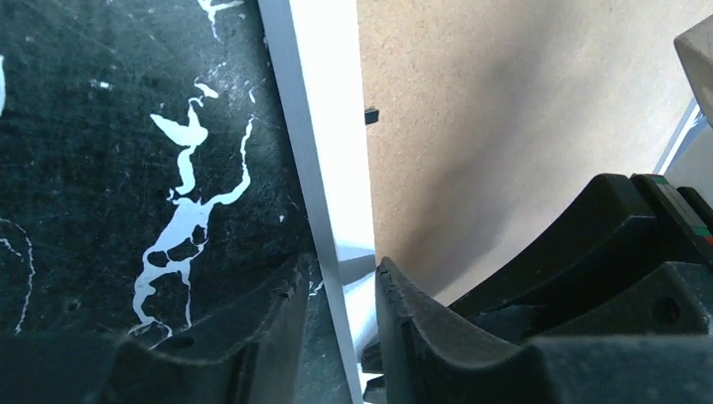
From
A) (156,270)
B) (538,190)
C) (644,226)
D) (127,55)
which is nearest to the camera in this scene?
(127,55)

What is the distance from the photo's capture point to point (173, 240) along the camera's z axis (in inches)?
4.36

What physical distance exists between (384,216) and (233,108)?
0.07 metres

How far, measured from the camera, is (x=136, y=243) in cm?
10.4

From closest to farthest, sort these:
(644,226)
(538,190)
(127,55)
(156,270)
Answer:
1. (127,55)
2. (156,270)
3. (644,226)
4. (538,190)

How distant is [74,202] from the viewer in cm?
8.9

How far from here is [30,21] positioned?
7.0cm

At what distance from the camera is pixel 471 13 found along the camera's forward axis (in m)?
0.12

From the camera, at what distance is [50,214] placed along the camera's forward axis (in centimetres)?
8.8

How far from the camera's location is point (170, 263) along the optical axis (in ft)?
0.38

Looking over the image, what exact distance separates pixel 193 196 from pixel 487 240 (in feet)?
0.53

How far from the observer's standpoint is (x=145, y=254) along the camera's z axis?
108 millimetres

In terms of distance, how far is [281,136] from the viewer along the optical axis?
0.12 m

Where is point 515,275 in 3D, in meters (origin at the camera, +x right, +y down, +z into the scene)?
(0.059, 0.027, 0.159)

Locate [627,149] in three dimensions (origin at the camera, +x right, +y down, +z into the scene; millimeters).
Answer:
(177, -34, 283)

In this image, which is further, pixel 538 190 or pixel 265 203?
pixel 538 190

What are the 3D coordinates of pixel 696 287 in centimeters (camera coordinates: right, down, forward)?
(8.7, 2.2, 11.0)

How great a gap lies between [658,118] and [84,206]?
334 millimetres

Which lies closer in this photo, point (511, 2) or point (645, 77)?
point (511, 2)

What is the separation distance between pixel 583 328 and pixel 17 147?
152 mm

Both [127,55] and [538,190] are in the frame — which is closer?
[127,55]

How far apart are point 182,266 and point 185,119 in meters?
0.04

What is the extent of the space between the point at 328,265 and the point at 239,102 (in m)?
0.07
